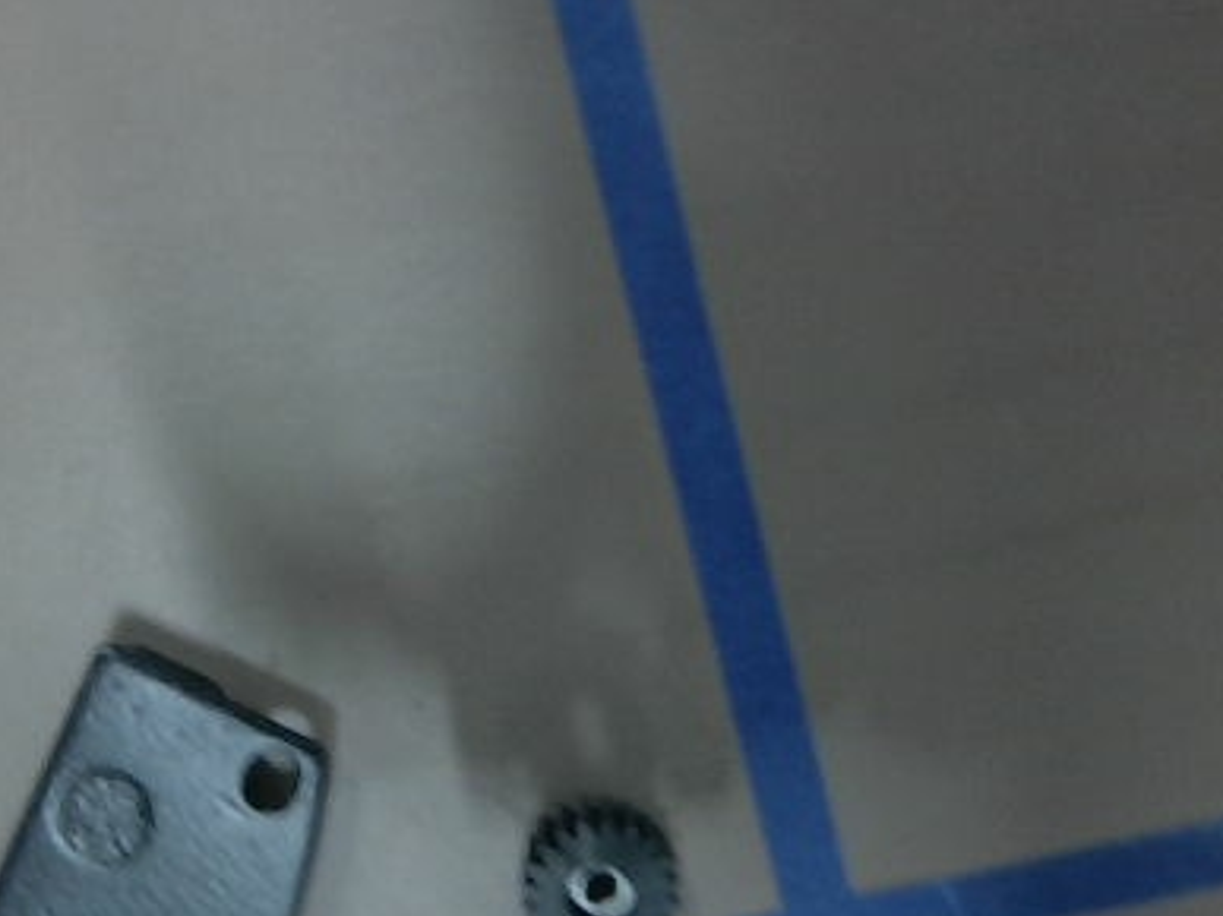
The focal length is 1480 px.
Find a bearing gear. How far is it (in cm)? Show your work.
Position in the image: (602, 860)
Endpoints: (526, 885), (674, 885)
Apparent size = 674 - 526 = 148 px
Real size ≈ 2.1 cm
Distance = focal length · real size / apparent size = 1480 · 2.1 / 148 = 21.0 cm
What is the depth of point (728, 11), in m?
0.20
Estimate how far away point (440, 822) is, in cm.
22.0
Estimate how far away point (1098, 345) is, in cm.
20.2
